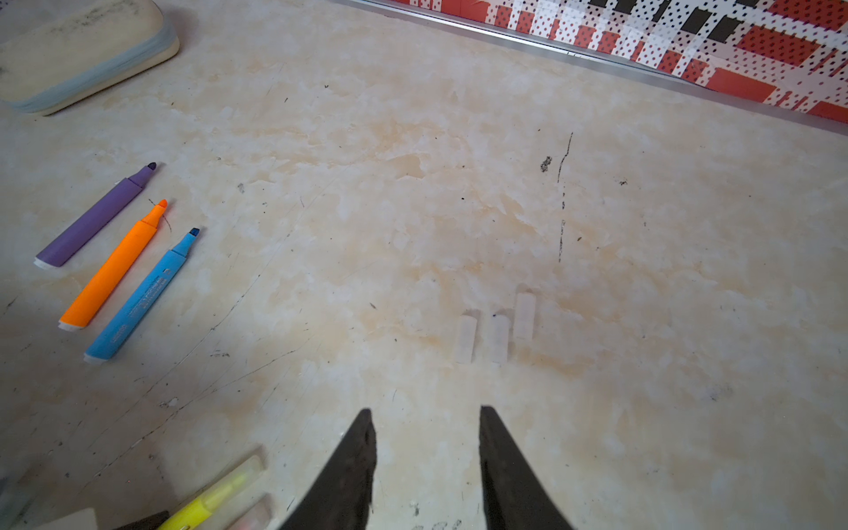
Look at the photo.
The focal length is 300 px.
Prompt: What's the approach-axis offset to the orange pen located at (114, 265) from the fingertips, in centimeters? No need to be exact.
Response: 17 centimeters

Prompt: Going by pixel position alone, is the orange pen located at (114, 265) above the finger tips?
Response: Yes

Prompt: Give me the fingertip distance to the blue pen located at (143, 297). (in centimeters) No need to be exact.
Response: 29 centimeters

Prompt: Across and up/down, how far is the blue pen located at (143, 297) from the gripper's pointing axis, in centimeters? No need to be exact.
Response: Left 24 centimeters and down 5 centimeters

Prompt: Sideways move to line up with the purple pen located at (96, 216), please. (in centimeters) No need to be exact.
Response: Left 31 centimeters

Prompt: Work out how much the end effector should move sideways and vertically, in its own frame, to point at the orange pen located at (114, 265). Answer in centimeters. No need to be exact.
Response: Left 28 centimeters and down 3 centimeters

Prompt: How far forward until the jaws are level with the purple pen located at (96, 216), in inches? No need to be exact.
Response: 8 inches

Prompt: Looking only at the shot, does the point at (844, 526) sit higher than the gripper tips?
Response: No

